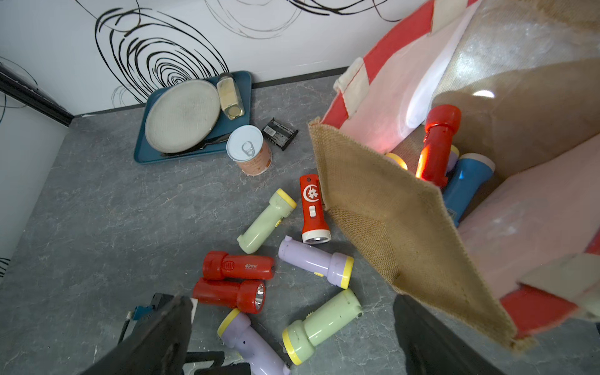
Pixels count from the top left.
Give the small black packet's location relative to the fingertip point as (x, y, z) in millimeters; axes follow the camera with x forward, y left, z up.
[360, 34, 158]

